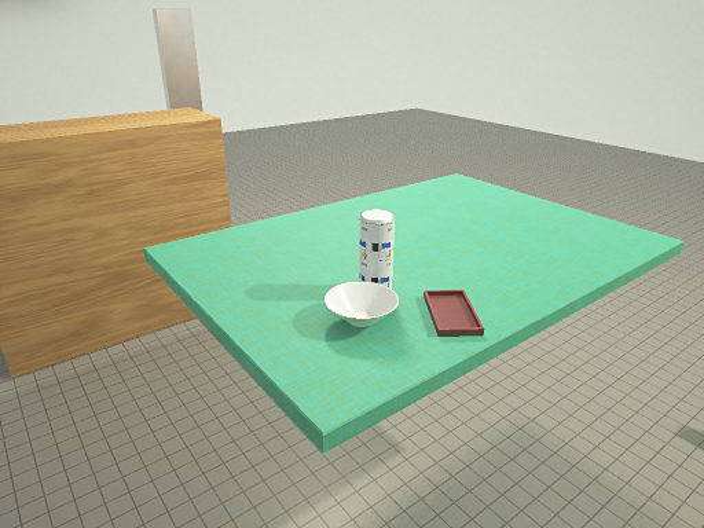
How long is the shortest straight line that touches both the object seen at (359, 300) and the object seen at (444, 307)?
5.6 centimetres
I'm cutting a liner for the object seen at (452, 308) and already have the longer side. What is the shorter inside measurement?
5.7 centimetres
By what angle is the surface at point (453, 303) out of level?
0°
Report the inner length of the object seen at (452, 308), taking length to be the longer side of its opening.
10.6 centimetres
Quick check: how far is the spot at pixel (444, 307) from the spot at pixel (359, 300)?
13.1 centimetres
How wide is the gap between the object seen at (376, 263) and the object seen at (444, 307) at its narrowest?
5.1 centimetres
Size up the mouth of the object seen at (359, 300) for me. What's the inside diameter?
10.2 centimetres
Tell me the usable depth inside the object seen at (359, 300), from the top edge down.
3.3 centimetres
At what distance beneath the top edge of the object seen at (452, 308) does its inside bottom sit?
0.8 centimetres
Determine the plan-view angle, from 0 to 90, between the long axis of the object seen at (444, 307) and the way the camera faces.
3°
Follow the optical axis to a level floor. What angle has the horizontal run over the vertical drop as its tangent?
64°
